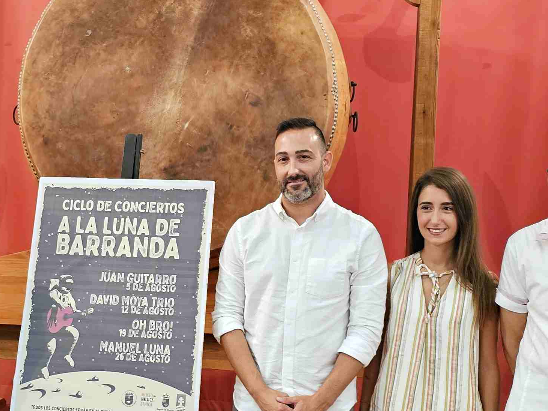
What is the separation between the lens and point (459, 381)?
2351mm

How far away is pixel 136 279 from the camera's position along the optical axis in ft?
8.11

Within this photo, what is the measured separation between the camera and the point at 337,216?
2510 millimetres

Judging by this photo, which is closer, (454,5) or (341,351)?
(341,351)

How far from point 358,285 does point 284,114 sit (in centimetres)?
82

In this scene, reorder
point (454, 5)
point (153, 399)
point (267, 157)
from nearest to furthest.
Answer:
1. point (153, 399)
2. point (267, 157)
3. point (454, 5)

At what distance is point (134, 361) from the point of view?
240 cm

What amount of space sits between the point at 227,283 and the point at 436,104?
137 centimetres

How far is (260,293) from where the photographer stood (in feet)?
8.18

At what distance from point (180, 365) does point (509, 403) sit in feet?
2.54

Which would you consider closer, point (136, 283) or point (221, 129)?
point (136, 283)

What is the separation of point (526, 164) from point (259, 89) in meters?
2.10

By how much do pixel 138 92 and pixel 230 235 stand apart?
0.82m

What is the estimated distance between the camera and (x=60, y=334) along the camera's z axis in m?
2.44

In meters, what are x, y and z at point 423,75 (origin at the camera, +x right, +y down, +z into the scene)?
(0.46, -0.41, 3.24)

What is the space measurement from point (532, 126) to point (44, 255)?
9.73 ft

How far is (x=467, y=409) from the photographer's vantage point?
233 centimetres

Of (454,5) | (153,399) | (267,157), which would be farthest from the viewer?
(454,5)

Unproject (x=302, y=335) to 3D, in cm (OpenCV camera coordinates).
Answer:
(7, 32, 244)

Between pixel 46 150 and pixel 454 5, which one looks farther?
pixel 454 5

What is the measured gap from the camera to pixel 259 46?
3.16m

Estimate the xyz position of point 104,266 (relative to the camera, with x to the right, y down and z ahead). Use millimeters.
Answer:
(-434, 156, 2493)

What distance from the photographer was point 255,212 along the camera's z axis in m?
2.57
